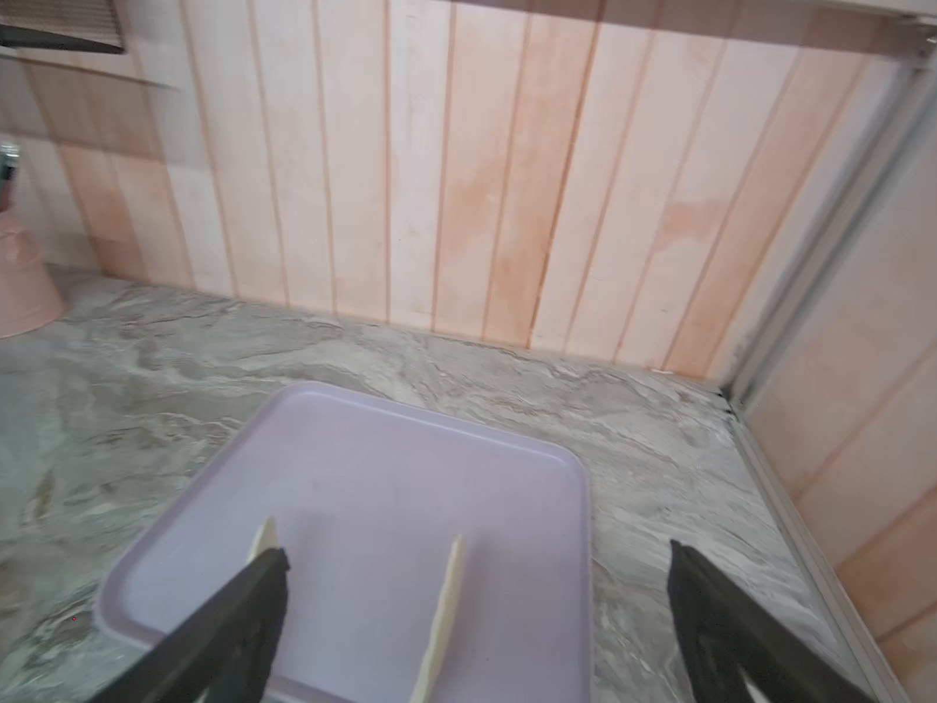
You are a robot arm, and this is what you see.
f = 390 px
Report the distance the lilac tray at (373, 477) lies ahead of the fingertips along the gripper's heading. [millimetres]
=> About 197 mm.
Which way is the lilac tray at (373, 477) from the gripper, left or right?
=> I'd say left.
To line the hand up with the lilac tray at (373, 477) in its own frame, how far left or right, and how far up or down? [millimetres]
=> Move 101 mm to the left and 160 mm down.
